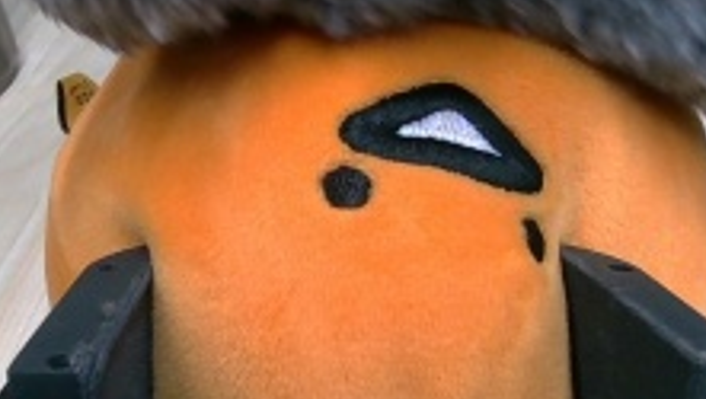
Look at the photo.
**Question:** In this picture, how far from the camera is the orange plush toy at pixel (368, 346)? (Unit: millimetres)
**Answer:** It's about 79 mm away.

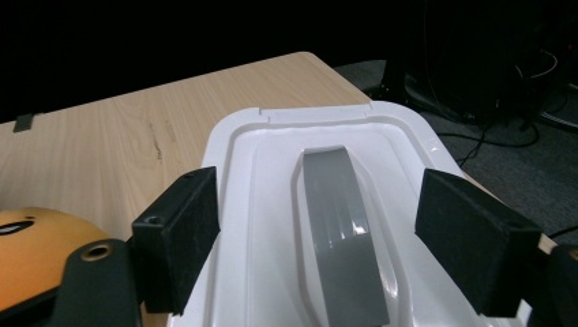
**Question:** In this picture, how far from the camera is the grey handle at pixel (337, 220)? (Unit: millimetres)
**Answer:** It's about 132 mm away.

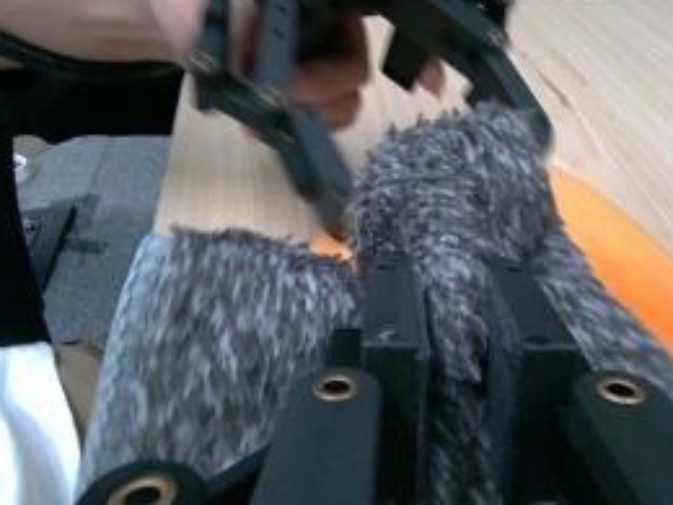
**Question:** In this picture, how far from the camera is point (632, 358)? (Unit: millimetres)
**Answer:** It's about 83 mm away.

